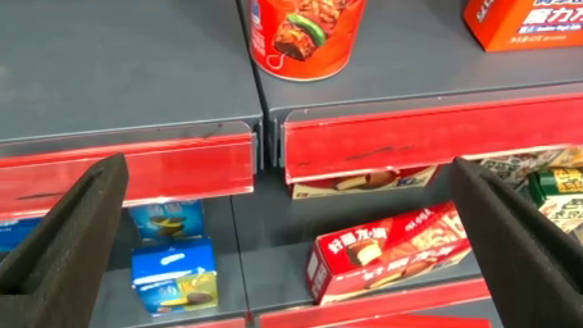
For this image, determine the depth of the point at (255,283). 0.609 m
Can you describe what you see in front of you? Two dark gripper fingers reach toward grey store shelves with red front strips, holding a red can and several packaged food boxes in red, blue and other colours.
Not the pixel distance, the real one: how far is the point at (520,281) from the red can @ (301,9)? 0.177 m
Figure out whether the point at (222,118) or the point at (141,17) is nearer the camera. the point at (222,118)
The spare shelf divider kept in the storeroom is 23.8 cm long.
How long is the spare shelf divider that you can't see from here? The spare shelf divider is 23.8 cm long.
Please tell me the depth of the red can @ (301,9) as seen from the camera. 0.226 m
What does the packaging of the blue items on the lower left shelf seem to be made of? Thin printed cardboard
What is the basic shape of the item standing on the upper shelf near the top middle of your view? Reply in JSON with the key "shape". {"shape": "cylinder"}
